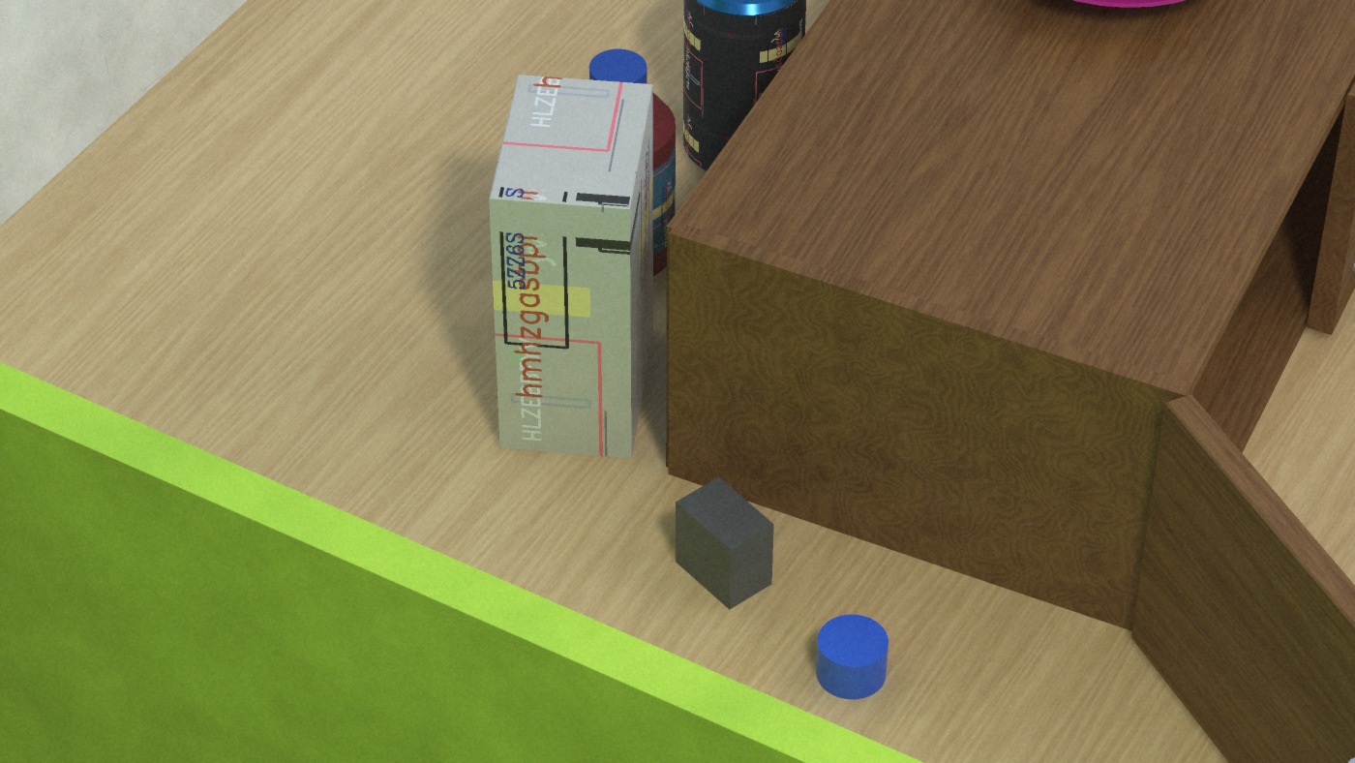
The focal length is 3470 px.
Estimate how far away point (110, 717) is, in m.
1.384
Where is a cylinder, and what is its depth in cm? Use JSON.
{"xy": [852, 656], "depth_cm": 163.9}
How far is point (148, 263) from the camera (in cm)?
187.4
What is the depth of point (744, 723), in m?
1.176
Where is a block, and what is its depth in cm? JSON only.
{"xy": [724, 542], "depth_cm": 166.6}
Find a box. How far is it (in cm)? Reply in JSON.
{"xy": [573, 264], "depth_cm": 168.0}
